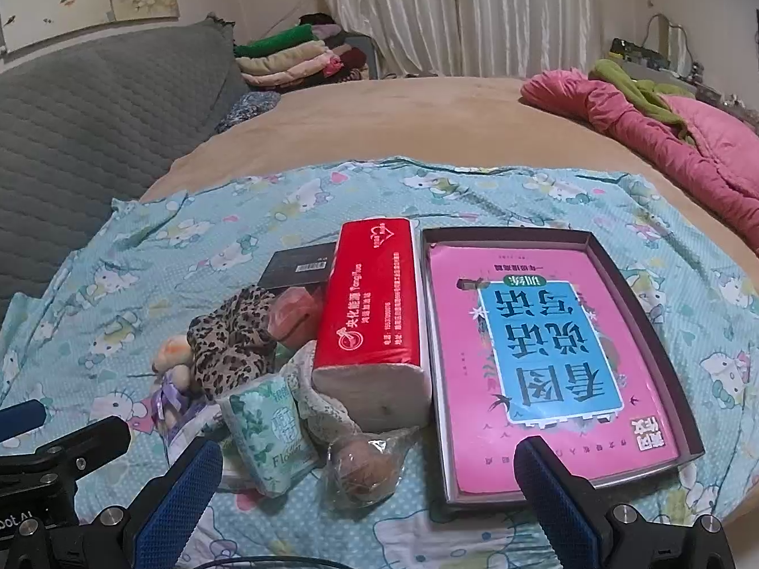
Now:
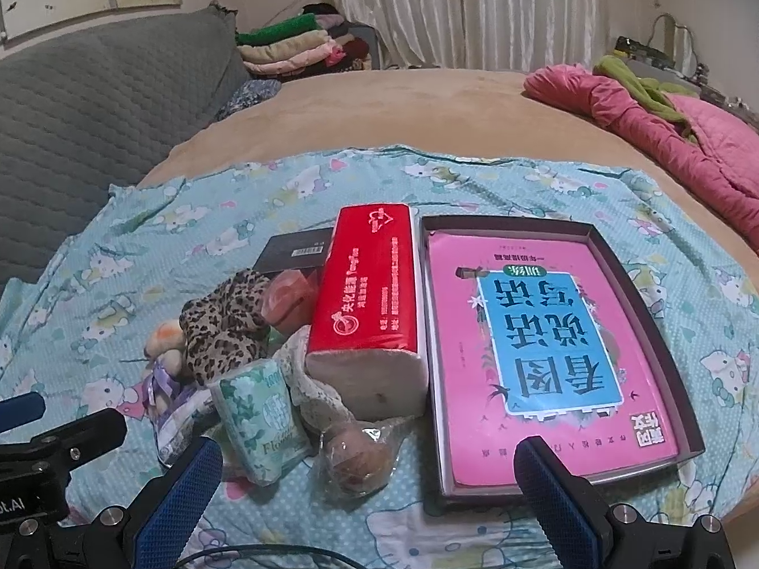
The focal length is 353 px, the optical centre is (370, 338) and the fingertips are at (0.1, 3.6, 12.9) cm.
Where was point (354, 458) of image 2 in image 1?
[361, 469]
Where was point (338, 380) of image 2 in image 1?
[344, 393]
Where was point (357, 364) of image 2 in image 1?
[362, 378]
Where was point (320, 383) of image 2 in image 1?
[326, 396]
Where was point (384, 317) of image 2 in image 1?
[387, 332]
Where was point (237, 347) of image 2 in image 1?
[244, 363]
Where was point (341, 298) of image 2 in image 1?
[345, 314]
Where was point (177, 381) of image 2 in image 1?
[186, 396]
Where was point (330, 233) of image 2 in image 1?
[332, 248]
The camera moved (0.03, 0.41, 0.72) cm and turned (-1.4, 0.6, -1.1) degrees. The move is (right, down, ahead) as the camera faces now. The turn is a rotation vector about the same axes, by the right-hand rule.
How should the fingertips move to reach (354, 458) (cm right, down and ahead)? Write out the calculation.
Same point in image 1: (361, 469)
Lens distortion: small
Without the rotation = (361, 469) rotated by (1.4, -0.6, 1.1) degrees = (355, 459)
Parallax in x = 355 − 354 = 1 px, too small to triangulate
Estimated depth ≈ 19.7 cm
Right of the camera ≈ -1.0 cm
Down from the camera ≈ 7.0 cm
Offset = (right, down, depth) − fingertips = (-1.0, 7.0, 19.7) − (0.1, 3.6, 12.9) = (-1.1, 3.4, 6.8) cm
If I closed now, would that point be between the fingertips? no
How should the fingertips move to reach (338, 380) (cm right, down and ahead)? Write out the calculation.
Same point in image 1: (344, 393)
Lens distortion: small
Without the rotation = (344, 393) rotated by (1.4, -0.6, 1.1) degrees = (339, 384)
Parallax in y = 384 − 380 = 4 px, too small to triangulate
Estimated depth ≈ 23.0 cm
Right of the camera = (x − centre x) × depth ÷ focal length = (338 − 370) × 23.0 ÷ 353 = -2.1 cm
Down from the camera = (y − centre y) × depth ÷ focal length = (380 − 338) × 23.0 ÷ 353 = 2.7 cm
Offset = (right, down, depth) − fingertips = (-2.1, 2.7, 23.0) − (0.1, 3.6, 12.9) = (-2.2, -0.9, 10.1) cm
If I closed now, would that point be between the fingertips? no
